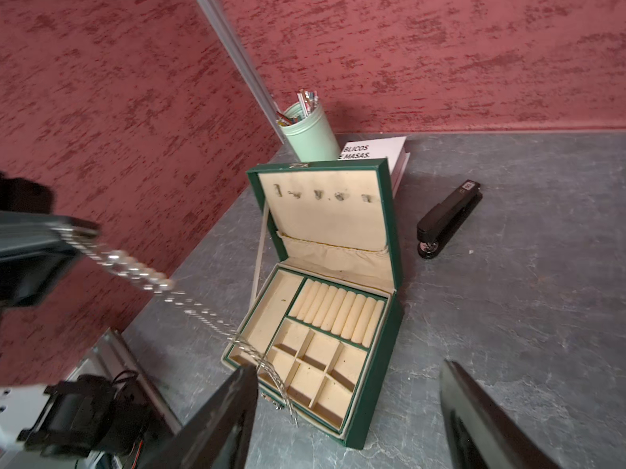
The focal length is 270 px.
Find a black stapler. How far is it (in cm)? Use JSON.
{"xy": [450, 217], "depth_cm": 43.4}
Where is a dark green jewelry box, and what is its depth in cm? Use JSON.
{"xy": [375, 365], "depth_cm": 33.7}
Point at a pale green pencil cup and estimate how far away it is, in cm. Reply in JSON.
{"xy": [312, 134], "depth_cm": 59.7}
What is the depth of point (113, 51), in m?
0.576
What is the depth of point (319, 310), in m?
0.397
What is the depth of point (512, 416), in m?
0.291
